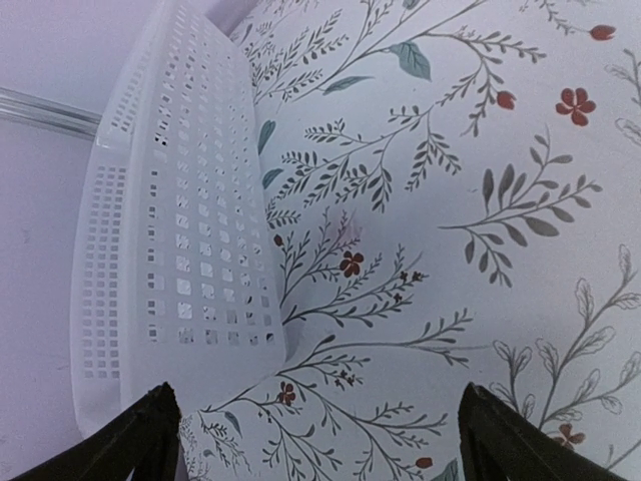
How far does the spot at pixel (x=432, y=142) lie from the point of view of this shot? Reply in plain English. -> That's 14.8 cm.
How far from the camera would you say the spot at pixel (x=356, y=438) is? Reply in plain English. -> 15.0 cm or so.
Please compare the spot at pixel (x=91, y=137) and the spot at pixel (x=334, y=349) and say which is nearer to the camera. Reply in plain English. -> It's the spot at pixel (x=334, y=349).
distance from the spot at pixel (x=91, y=137) to the spot at pixel (x=432, y=142)? Reply in plain English. -> roughly 50.8 cm
